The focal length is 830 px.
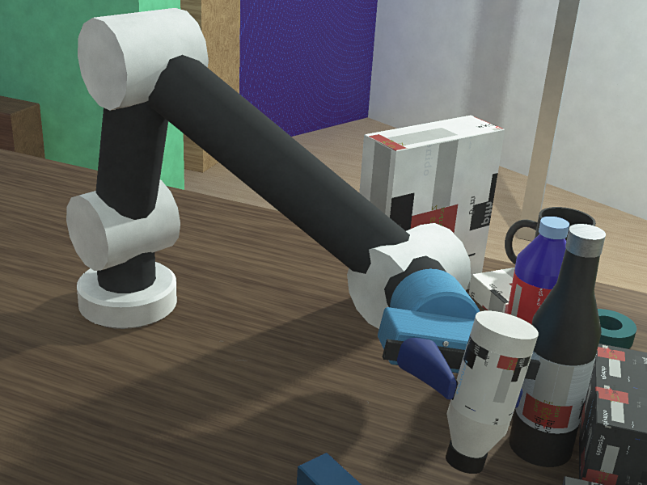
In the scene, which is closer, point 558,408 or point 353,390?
point 558,408

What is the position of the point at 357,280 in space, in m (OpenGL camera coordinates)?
(0.034, -0.038, -0.841)

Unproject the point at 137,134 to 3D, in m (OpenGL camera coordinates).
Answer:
(-0.188, 0.109, -0.839)

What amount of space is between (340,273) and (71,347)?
359 millimetres

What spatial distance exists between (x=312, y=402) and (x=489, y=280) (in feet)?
1.02

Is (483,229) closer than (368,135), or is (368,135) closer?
(368,135)

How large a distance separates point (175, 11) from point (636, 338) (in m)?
0.65

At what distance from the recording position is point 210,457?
2.506 feet

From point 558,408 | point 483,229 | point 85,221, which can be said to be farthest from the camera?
point 483,229

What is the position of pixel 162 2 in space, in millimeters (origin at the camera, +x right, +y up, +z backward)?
(-476, 710, -2449)

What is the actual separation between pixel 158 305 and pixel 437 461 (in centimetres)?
36.9

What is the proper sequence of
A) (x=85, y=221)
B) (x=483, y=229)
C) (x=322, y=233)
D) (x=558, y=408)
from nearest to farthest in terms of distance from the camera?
1. (x=558, y=408)
2. (x=322, y=233)
3. (x=85, y=221)
4. (x=483, y=229)

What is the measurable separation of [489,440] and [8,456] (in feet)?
1.42

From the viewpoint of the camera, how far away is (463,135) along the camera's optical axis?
95.9cm

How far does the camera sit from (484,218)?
1.03 metres

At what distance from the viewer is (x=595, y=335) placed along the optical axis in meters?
0.72

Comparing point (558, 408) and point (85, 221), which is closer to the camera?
point (558, 408)

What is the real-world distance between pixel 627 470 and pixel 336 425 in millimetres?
268

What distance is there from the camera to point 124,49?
2.496 ft

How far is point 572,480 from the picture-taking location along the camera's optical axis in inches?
28.41

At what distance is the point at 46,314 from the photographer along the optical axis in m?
0.96

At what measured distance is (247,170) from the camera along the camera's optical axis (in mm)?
812

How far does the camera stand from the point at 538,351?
0.74 metres
